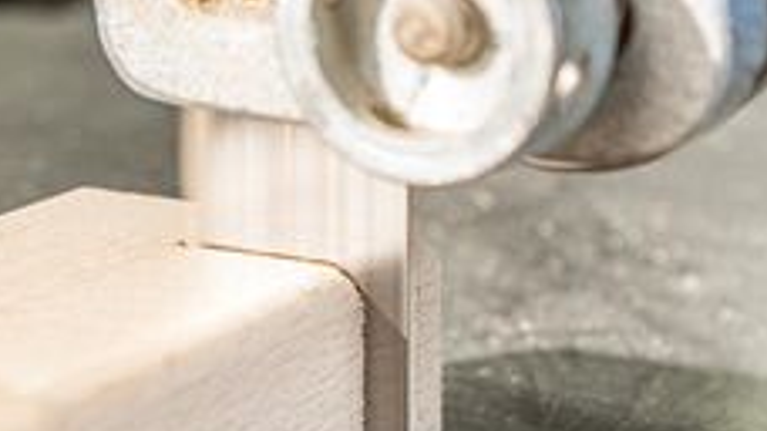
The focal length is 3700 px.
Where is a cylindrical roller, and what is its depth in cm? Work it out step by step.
Position in the image: (445, 25)
Edge pixels: (277, 28), (617, 21)
Span in the image = sqrt((617 - 277)^2 + (28 - 21)^2) = 340 px
Actual span: about 6.0 cm
Distance from the camera = focal length * actual span / span in the image = 3700 * 6.0 / 340 = 65.3 cm
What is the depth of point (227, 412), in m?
0.70
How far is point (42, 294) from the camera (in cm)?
71.0
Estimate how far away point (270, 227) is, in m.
0.74
